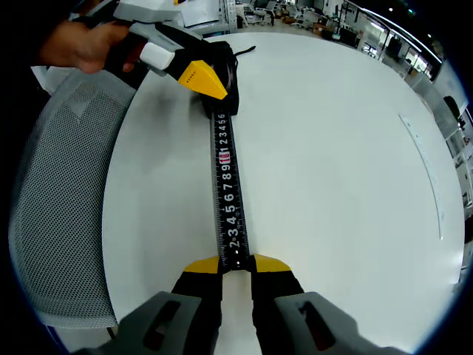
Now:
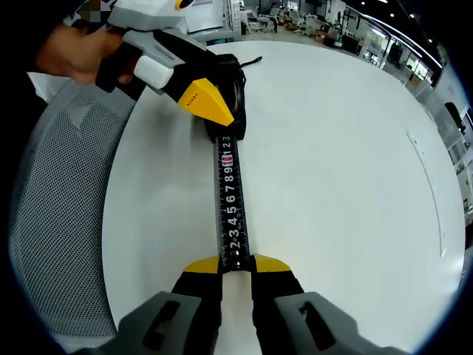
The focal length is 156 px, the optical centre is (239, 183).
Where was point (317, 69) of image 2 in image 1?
[311, 58]
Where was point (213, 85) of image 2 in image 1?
[208, 65]
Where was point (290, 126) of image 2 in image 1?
[282, 106]
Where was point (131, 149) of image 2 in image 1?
[132, 132]
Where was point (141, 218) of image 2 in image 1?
[140, 193]
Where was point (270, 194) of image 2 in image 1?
[263, 165]
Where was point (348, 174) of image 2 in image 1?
[339, 151]
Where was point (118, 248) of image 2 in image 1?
[117, 224]
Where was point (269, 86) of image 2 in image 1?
[263, 73]
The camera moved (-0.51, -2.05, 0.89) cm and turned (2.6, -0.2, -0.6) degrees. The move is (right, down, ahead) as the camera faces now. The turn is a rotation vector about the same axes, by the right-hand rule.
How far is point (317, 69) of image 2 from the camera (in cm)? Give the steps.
Same point in image 1: (311, 58)
Lens distortion: too large to triangulate
Estimated depth ~ 25.4 cm
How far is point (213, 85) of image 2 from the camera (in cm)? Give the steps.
Same point in image 1: (208, 65)
Lens distortion: too large to triangulate
Estimated depth ~ 11.4 cm
